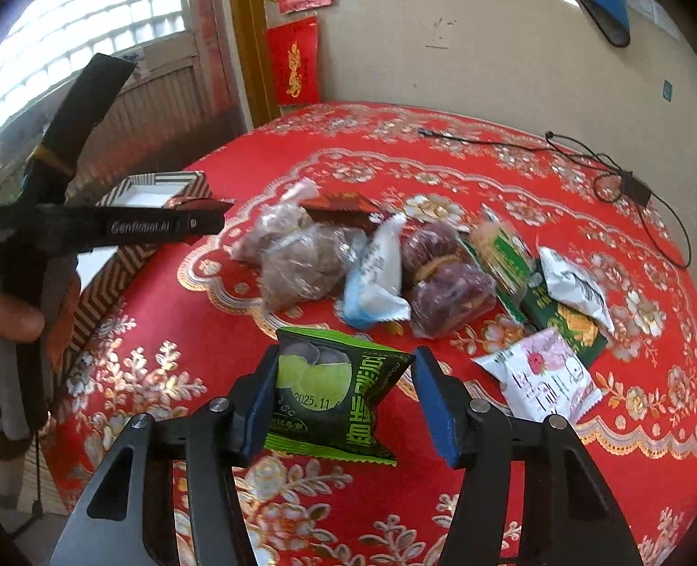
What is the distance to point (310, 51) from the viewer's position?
51.5 centimetres

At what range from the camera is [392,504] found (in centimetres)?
10.5

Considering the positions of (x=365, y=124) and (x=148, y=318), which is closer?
(x=148, y=318)

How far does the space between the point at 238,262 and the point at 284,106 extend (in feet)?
2.28

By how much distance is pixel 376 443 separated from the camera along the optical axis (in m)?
0.09

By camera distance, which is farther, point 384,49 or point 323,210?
point 384,49

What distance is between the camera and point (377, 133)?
0.41m

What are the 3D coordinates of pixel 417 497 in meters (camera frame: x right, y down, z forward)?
(0.035, 0.106, 0.106)

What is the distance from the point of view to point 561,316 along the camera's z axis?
0.15 meters

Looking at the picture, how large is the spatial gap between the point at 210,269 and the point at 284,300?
0.09 meters

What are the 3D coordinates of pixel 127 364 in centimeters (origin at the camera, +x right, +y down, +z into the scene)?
(-17.2, 6.3, 16.1)

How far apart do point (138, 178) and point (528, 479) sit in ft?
1.75

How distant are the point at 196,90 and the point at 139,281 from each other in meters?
0.58

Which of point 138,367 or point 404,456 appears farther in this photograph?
point 138,367

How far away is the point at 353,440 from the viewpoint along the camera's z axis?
8.7cm

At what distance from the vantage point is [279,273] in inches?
7.04

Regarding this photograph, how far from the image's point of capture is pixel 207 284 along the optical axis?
0.687 ft

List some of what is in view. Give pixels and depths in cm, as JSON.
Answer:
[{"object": "green packet", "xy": [333, 397], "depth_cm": 9.3}]
